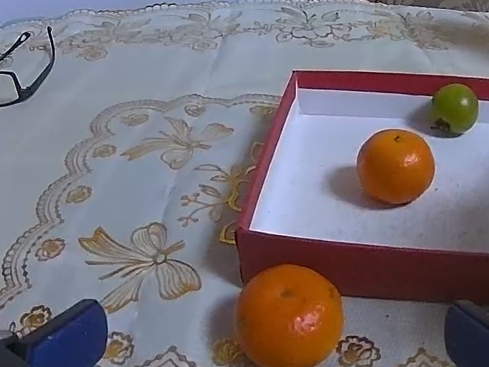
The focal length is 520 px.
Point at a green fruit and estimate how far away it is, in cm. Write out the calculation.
Location: (454, 108)
Edges: (454, 83), (454, 134)
Size in pixels = 134 - 83 = 51 px
Real size ≈ 3.5 cm
Distance from the camera = focal length × real size / size in pixels = 520 × 3.5 / 51 = 35.7 cm
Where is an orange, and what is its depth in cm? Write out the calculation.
Location: (289, 320)
Edges: (235, 319), (342, 319)
Size in pixels = 342 - 235 = 107 px
Real size ≈ 4.1 cm
Distance from the camera = focal length × real size / size in pixels = 520 × 4.1 / 107 = 19.9 cm
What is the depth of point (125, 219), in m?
0.283
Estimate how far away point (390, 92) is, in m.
0.366
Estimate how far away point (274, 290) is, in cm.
19.5
